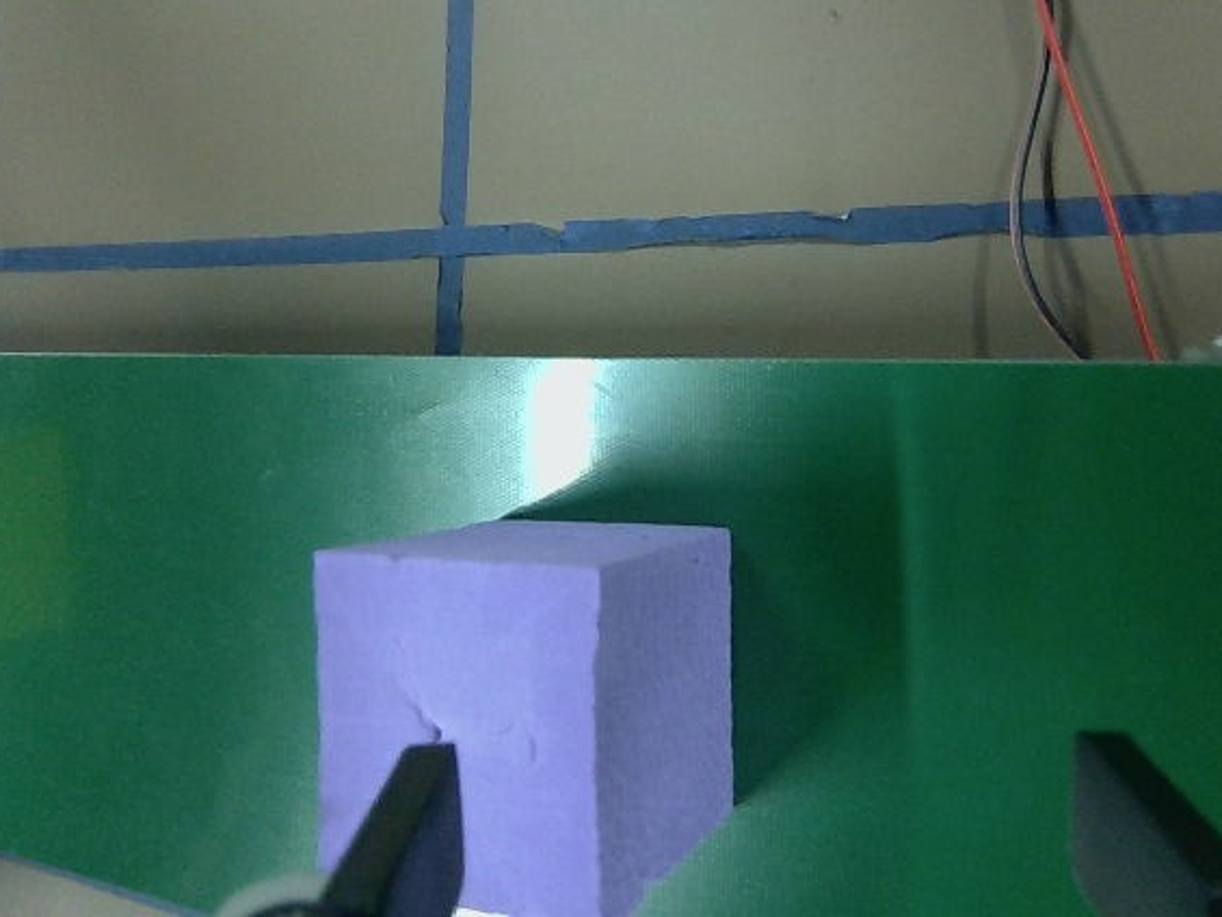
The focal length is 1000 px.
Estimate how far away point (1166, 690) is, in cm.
18.4
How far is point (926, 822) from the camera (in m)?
0.198
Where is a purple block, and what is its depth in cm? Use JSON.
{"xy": [554, 647], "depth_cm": 17.4}
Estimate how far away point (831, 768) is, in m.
0.206
